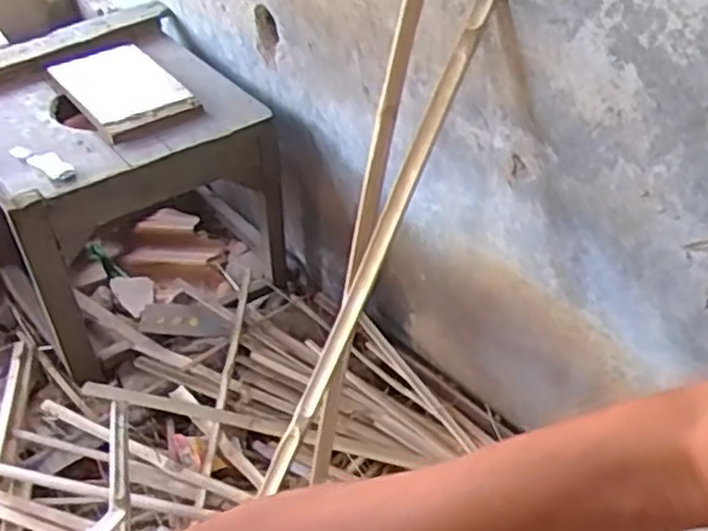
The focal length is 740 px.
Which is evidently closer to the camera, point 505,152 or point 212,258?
point 505,152

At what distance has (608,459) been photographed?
0.798 ft

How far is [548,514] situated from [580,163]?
615 millimetres

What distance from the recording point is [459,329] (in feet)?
3.92

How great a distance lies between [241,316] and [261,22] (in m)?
0.48

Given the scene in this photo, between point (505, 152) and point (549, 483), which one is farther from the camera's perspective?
point (505, 152)

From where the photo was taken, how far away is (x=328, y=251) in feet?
4.51

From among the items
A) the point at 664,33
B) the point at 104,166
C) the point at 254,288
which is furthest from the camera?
the point at 254,288

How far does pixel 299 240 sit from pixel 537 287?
58.8 cm

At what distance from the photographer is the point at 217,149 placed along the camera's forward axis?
1117 millimetres

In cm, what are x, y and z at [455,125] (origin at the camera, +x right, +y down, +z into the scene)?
(13.1, -17.9, 94.2)

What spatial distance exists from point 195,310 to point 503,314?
22.00 inches

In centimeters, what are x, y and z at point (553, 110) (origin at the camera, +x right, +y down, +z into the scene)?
(21.8, -16.9, 79.8)

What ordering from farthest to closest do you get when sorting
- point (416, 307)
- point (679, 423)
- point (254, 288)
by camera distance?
point (254, 288) → point (416, 307) → point (679, 423)

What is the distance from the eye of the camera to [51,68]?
120.1 centimetres

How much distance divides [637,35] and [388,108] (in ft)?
0.94

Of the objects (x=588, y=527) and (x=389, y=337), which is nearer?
(x=588, y=527)

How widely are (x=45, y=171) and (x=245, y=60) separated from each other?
0.38 metres

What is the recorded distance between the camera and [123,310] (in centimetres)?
142.6

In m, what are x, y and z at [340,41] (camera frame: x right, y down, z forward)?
(-0.019, -0.317, 1.047)

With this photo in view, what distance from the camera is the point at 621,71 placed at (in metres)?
0.71

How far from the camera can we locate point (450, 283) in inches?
44.53

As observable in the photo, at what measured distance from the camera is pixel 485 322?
3.681ft
